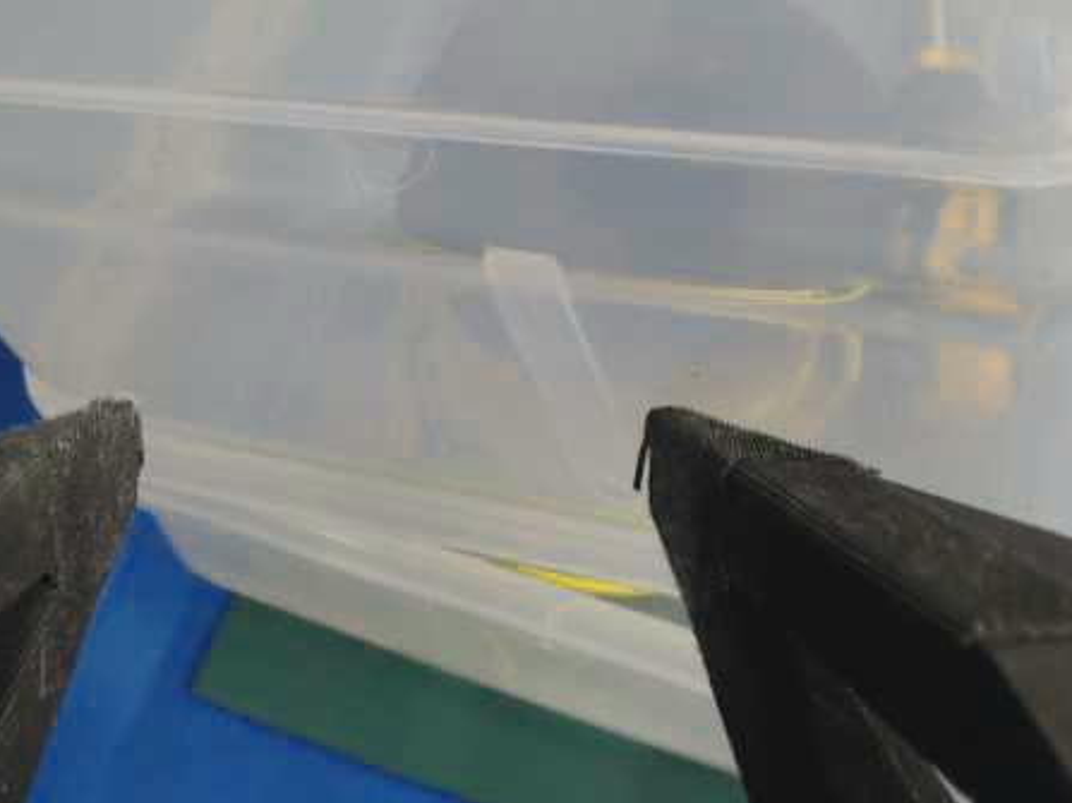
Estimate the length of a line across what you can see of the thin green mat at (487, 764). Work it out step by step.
Physical size: about 2.2 cm
Endpoints: (474, 802), (510, 698)
Apparent size = sqrt((510 - 474)^2 + (802 - 698)^2) = 110 px
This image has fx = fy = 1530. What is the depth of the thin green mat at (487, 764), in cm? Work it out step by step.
Distance from the camera = focal length * physical size / apparent size = 1530 * 2.2 / 110 = 30.6 cm
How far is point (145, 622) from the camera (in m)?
0.320
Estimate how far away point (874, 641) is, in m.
0.105
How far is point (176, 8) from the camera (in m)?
0.298
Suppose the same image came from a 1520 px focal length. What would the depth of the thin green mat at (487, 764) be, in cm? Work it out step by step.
Distance from the camera = focal length * physical size / apparent size = 1520 * 2.2 / 110 = 30.4 cm
